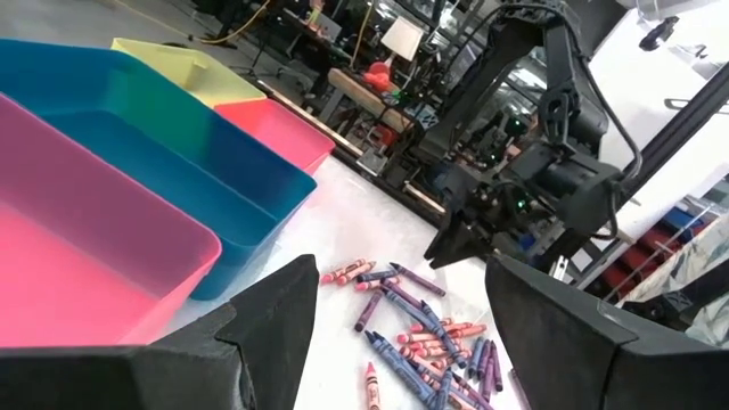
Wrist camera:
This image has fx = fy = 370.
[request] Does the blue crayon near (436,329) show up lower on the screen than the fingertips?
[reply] Yes
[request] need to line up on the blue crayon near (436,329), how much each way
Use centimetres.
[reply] Right by 7.1 cm, then down by 22.5 cm
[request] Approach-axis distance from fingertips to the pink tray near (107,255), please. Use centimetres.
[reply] 13.3 cm
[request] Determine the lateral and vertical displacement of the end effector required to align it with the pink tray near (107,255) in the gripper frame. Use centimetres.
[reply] Left by 19.3 cm, then down by 6.3 cm
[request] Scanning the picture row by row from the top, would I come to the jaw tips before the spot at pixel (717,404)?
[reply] Yes
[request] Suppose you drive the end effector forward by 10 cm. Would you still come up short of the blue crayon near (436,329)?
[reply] Yes
